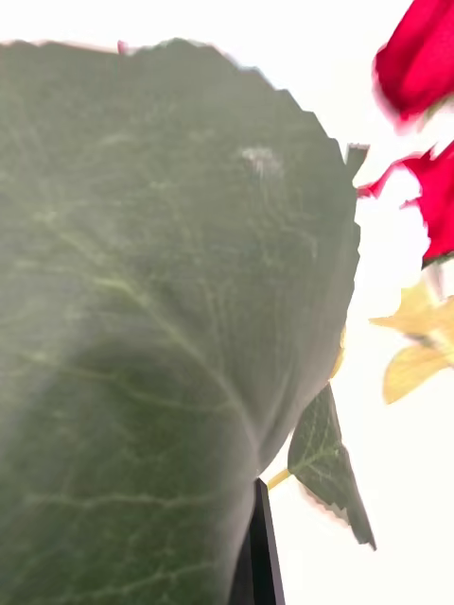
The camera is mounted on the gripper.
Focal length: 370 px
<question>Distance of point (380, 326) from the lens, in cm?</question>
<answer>26.0 centimetres</answer>
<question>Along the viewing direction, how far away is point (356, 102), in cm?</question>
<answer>26.9 centimetres</answer>
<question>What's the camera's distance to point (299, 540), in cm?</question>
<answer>24.1 centimetres</answer>
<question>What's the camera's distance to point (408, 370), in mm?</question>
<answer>258 millimetres</answer>
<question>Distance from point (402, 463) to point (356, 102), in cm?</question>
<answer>26.1 centimetres</answer>
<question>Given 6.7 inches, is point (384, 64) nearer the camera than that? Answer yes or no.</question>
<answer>no</answer>
